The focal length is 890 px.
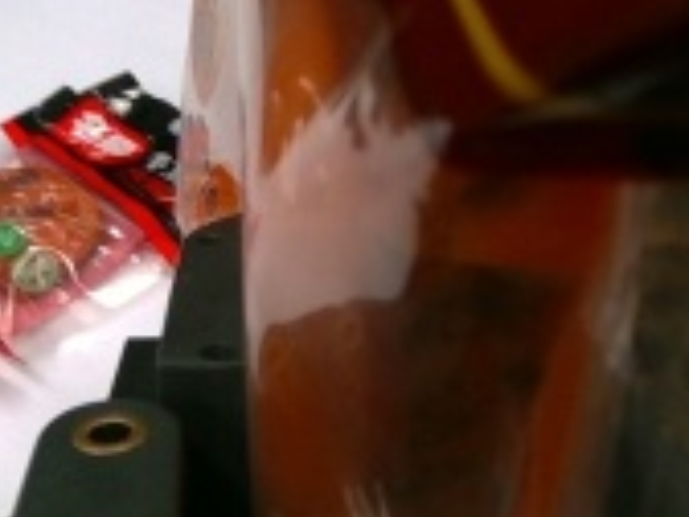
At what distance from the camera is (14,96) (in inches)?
17.19

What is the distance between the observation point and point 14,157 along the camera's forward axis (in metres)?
0.38

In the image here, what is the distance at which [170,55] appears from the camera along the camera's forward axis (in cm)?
47.9

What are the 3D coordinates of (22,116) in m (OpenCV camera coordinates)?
(-0.149, -0.066, 0.400)

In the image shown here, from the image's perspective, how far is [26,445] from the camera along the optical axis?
0.30 m

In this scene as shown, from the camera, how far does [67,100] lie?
16.17 inches

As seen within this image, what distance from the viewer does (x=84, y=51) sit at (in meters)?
0.47

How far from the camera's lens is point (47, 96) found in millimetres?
439

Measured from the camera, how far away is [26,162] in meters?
0.37

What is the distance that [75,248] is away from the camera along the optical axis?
345mm

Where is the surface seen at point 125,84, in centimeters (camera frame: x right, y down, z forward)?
(-10.6, -8.4, 41.9)

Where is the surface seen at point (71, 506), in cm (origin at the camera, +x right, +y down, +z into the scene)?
(-2.1, 1.9, 6.9)
